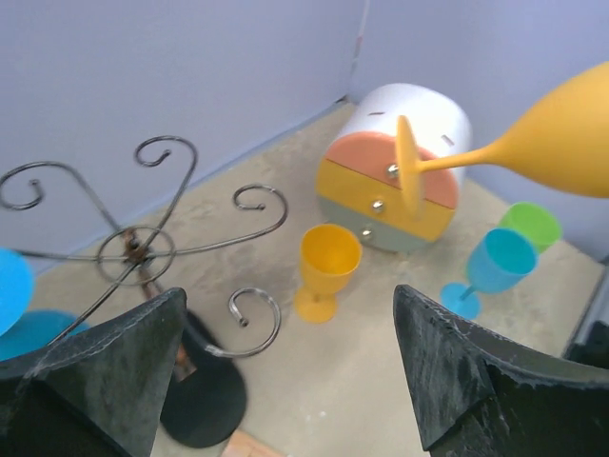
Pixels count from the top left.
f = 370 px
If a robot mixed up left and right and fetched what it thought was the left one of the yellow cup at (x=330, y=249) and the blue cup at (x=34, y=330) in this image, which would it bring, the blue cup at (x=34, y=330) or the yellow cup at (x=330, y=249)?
The yellow cup

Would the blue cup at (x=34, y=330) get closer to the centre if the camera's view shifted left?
Yes

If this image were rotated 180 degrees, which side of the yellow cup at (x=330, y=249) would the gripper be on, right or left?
Right

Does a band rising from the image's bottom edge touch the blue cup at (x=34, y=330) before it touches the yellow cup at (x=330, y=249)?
Yes

